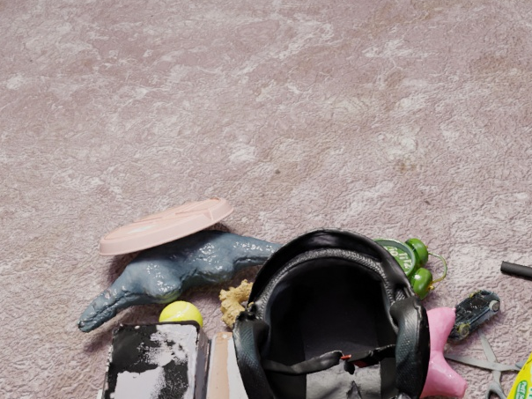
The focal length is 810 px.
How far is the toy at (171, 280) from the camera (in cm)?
126.9
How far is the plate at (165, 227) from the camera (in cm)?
131.0
